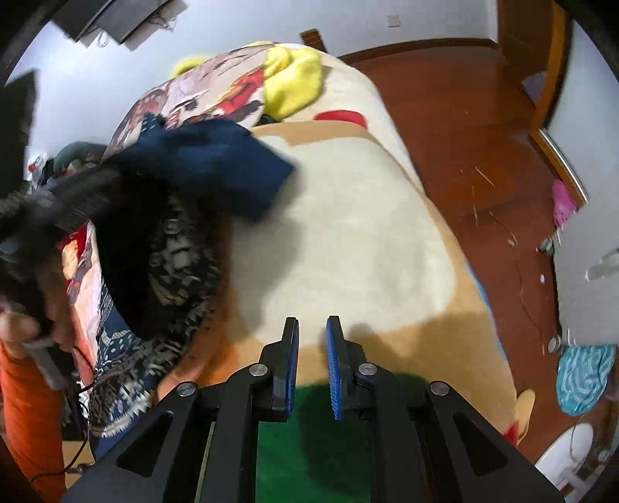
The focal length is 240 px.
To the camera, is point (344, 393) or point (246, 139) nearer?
point (344, 393)

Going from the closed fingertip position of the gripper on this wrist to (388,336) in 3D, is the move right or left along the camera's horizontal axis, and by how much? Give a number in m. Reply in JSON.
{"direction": "right", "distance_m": 0.049}

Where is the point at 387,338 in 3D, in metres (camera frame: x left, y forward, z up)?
(-0.049, 0.142, -0.050)

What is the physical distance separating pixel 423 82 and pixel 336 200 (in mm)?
1316

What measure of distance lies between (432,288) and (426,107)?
1130mm

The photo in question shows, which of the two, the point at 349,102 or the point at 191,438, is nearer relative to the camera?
the point at 191,438

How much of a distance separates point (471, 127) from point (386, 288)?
3.541ft

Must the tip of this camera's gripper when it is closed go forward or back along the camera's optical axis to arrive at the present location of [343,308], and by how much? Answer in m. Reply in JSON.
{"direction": "forward", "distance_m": 0.027}

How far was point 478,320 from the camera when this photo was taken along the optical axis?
0.14m

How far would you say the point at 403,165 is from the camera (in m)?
0.29

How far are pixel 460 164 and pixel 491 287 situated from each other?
48.2cm

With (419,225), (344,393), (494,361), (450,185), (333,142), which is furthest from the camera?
(450,185)

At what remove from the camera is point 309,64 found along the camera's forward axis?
31.9 centimetres

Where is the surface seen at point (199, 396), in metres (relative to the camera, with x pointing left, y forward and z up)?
(0.036, 0.061, -0.044)

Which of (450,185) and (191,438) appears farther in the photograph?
(450,185)

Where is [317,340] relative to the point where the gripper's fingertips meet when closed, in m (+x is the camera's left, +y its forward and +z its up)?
(-0.003, 0.020, -0.016)

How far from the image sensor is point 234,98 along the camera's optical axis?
32.4 centimetres

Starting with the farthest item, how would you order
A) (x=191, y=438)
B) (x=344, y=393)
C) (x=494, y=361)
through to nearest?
1. (x=494, y=361)
2. (x=344, y=393)
3. (x=191, y=438)

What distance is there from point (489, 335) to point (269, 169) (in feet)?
0.68

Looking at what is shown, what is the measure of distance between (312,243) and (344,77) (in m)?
0.40

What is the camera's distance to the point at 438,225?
0.18 meters

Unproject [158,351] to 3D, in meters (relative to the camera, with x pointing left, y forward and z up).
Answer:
(0.122, 0.150, -0.072)

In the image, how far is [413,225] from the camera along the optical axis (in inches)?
6.96

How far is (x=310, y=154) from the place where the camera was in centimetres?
20.1

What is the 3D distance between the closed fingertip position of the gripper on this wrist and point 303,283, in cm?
4.4

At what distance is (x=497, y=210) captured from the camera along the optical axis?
0.65 m

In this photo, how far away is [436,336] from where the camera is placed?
139 mm
